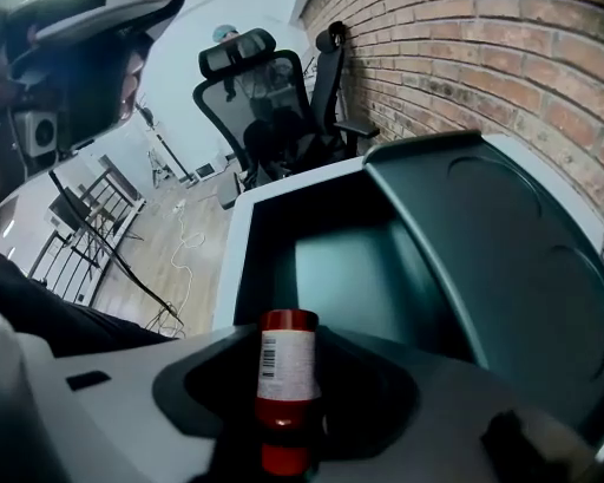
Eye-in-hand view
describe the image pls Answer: A gripper holds a red container with a white barcode label in front of an open bin with a dark green interior, with black office chairs and a brick wall behind it.
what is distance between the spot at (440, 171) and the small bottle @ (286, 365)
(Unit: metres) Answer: 0.17 metres
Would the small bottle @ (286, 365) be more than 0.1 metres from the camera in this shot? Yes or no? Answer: no
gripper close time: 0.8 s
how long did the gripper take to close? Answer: The gripper took 0.8 s to close.
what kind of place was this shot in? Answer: It's an indoor room with a wood-look floor and a brick wall, with office chairs in it.
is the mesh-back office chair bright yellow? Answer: No, the mesh-back office chair is black.
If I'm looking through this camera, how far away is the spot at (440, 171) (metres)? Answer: 0.12 metres
